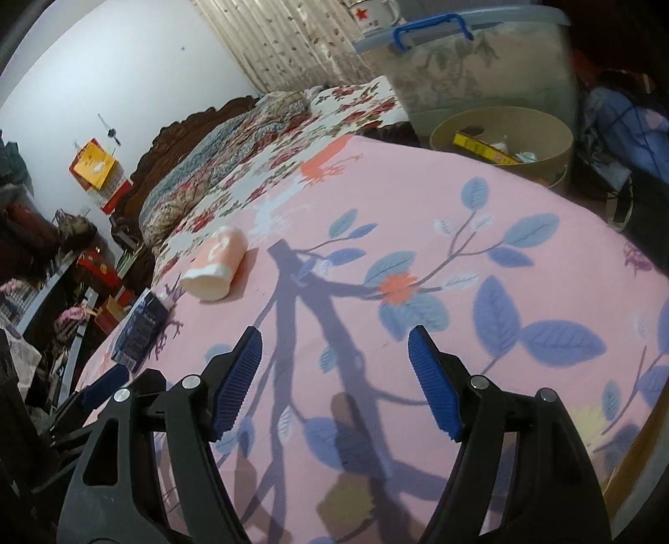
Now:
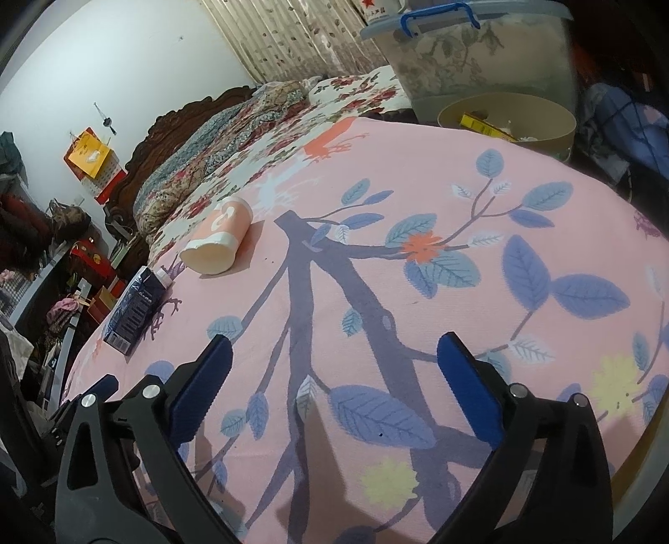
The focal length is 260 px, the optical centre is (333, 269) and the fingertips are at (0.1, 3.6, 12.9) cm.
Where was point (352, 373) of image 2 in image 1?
[325, 407]
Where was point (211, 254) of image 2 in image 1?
[207, 283]
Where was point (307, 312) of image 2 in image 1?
[291, 347]
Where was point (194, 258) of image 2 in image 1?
[192, 286]
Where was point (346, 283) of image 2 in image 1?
[326, 322]
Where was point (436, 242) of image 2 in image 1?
[411, 283]
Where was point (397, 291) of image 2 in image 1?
[370, 332]
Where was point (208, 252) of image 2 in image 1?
[205, 282]
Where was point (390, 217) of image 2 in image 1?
[371, 254]
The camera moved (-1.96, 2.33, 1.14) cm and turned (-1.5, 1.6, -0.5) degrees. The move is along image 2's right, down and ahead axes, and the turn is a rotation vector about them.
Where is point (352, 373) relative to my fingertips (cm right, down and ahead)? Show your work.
Match in image 1: (325, 407)
Lens distortion: too large to triangulate
Estimated depth ≈ 12.9 cm
Right of the camera ≈ 1.0 cm
Down from the camera ≈ 5.5 cm
Offset = (right, down, depth) − fingertips = (1.0, 5.5, 12.9) − (0.1, 3.6, 12.9) = (0.9, 1.9, 0.0) cm
Between the fingers? no
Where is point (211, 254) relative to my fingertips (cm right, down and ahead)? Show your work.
Match in image 1: (207, 283)
Lens distortion: too large to triangulate
Estimated depth ≈ 24.7 cm
Right of the camera ≈ -12.6 cm
Down from the camera ≈ -1.6 cm
Offset = (right, down, depth) − fingertips = (-12.6, -1.6, 24.7) − (0.1, 3.6, 12.9) = (-12.7, -5.2, 11.8) cm
Between the fingers? no
